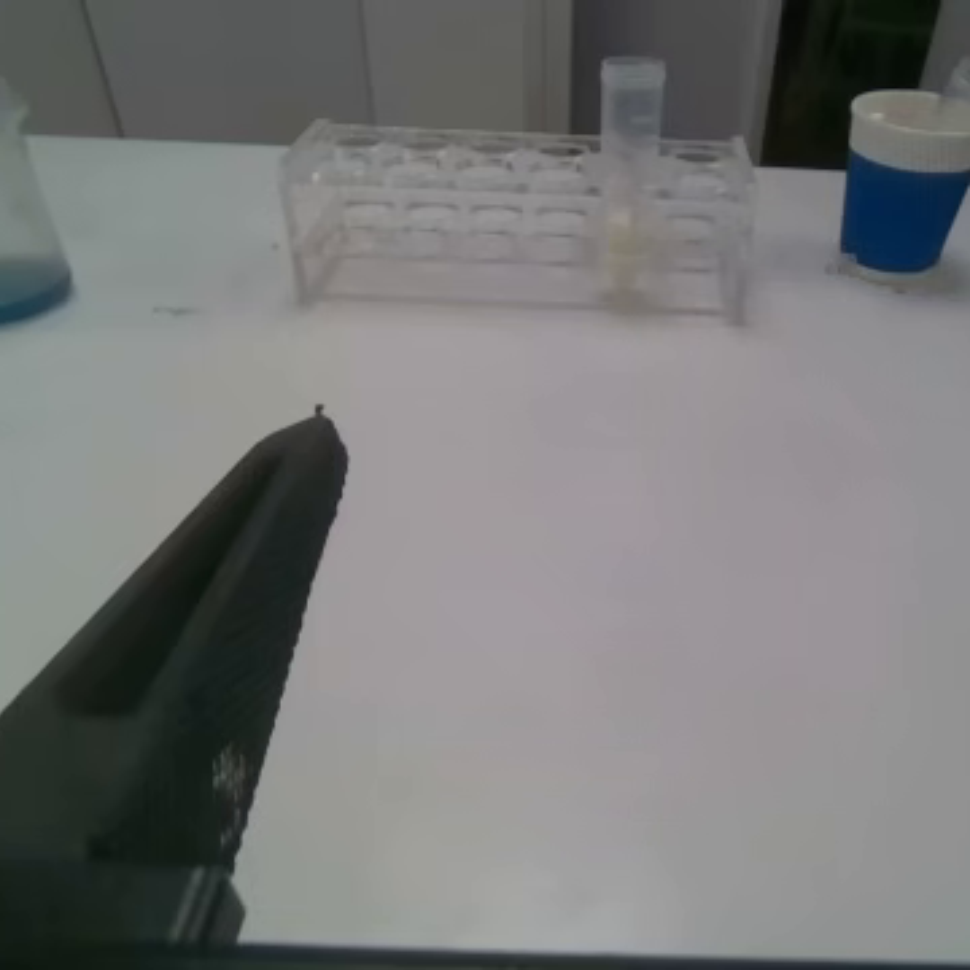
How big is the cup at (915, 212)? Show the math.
Real size ≈ 10.4 cm
Edge pixels: (909, 278), (926, 93)
Size in pixels = √((926 - 909)² + (278 - 93)²) = 186 px
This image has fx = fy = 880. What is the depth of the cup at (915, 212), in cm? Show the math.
Depth = focal length × real size / size in pixels = 880 × 10.4 / 186 = 49.2 cm
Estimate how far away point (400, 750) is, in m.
0.257
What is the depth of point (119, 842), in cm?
6.8
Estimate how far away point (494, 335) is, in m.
0.447
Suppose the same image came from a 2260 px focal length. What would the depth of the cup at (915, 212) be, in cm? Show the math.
Depth = focal length × real size / size in pixels = 2260 × 10.4 / 186 = 126.4 cm
